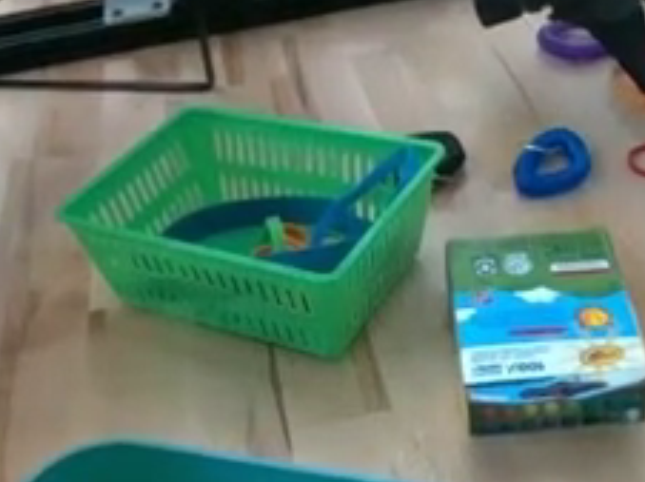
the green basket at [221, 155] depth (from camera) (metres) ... 0.492
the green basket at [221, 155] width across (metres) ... 0.157
